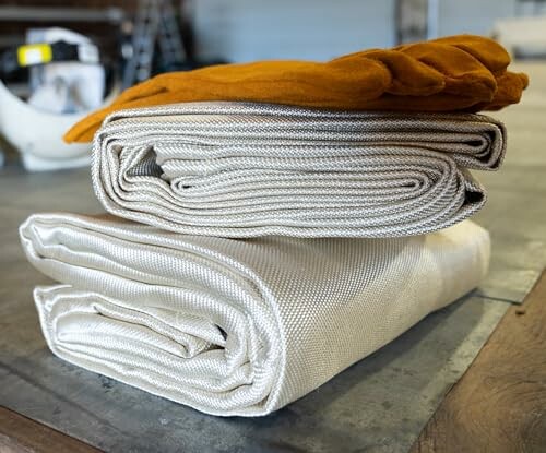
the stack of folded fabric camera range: 66.9 cm
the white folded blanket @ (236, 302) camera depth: 63.8 cm
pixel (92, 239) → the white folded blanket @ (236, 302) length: 13.9 cm
